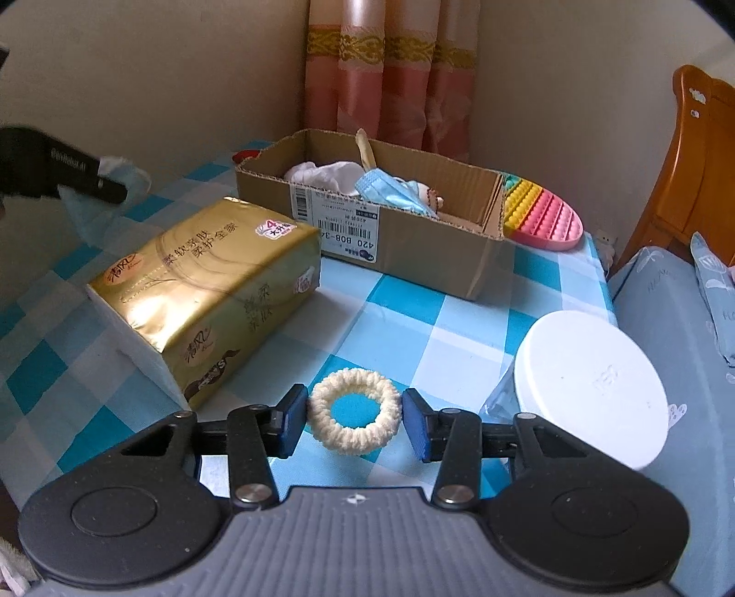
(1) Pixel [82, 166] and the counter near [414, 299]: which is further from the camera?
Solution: the counter near [414, 299]
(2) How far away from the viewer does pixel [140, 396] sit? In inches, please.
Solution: Roughly 7 in from the viewpoint.
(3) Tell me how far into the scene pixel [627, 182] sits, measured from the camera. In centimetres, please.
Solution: Depth: 77 cm.
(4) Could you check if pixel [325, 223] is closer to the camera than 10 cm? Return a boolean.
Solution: false
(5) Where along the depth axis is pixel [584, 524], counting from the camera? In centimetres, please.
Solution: Depth: 4 cm.
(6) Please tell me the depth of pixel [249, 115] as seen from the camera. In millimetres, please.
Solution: Estimated at 475 mm.
